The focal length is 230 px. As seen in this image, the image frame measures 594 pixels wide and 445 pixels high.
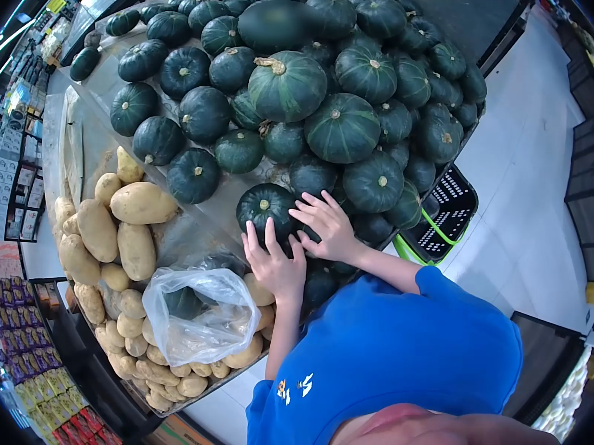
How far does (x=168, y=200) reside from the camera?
1.181ft

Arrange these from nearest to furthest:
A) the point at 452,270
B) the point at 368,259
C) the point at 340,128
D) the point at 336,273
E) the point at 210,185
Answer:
the point at 340,128 → the point at 210,185 → the point at 368,259 → the point at 336,273 → the point at 452,270

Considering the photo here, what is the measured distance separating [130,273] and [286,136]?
15.53 inches

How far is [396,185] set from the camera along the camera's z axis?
337 mm

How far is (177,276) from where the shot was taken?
28.6 cm

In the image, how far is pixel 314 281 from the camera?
406 millimetres

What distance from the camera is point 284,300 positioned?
37.0 centimetres

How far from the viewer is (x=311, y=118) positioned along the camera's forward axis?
0.994 feet

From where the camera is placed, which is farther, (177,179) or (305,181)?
(305,181)

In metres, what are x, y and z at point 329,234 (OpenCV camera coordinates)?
(0.051, 0.019, 0.355)

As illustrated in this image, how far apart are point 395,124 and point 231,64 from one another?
0.283 meters

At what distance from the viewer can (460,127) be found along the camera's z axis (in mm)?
429

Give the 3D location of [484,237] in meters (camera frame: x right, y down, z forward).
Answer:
(1.480, 0.140, 1.350)

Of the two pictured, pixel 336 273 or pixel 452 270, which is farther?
pixel 452 270

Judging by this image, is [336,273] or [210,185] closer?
[210,185]

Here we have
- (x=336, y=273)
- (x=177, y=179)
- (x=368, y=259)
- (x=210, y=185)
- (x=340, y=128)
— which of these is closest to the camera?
(x=340, y=128)

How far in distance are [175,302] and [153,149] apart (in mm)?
271

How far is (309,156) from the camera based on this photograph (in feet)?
1.218

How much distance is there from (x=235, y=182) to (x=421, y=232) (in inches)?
47.37

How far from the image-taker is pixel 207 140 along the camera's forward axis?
1.096ft

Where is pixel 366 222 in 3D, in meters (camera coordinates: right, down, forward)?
(0.139, 0.001, 0.441)

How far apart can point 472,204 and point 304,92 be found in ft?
3.983

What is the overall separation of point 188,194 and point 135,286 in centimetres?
30.8
